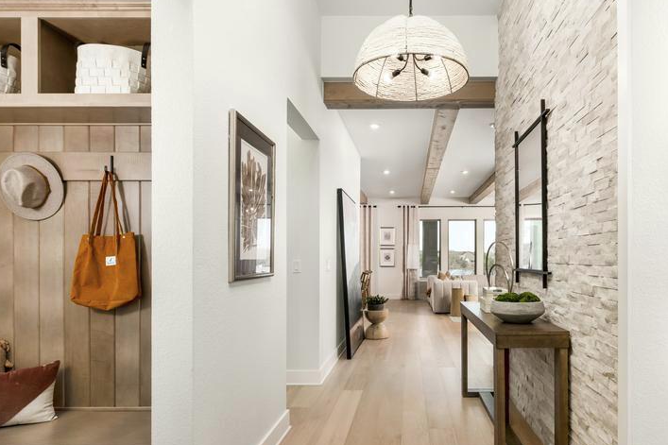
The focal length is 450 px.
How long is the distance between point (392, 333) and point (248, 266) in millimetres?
4803

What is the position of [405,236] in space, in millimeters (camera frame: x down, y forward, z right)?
(414, 11675, 1953)

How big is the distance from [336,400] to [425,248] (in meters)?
8.57

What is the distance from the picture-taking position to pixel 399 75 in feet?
8.95

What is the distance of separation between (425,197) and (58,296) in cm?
859

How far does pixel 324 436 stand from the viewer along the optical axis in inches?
108

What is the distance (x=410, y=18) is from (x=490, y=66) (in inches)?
78.1

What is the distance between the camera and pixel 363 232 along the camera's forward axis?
11408 mm

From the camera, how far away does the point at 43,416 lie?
2.01 m

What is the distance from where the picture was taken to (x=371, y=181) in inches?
371

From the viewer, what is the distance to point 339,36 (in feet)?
13.5

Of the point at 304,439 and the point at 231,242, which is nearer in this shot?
the point at 231,242

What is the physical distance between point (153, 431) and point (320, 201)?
2871 mm

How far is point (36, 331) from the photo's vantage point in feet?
7.26

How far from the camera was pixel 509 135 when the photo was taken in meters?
3.44

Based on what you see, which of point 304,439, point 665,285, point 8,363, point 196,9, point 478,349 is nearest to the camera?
point 665,285

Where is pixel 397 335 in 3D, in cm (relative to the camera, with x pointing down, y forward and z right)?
(168, 637, 95)

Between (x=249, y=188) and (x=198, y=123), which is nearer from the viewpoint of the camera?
(x=198, y=123)

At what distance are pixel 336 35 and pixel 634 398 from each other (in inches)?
144

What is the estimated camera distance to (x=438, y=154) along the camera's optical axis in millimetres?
6254

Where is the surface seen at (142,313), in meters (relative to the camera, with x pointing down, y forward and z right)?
(0.43, 2.17, -0.88)

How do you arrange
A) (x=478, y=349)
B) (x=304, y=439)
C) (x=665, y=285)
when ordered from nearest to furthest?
1. (x=665, y=285)
2. (x=304, y=439)
3. (x=478, y=349)

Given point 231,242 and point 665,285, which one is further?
point 231,242
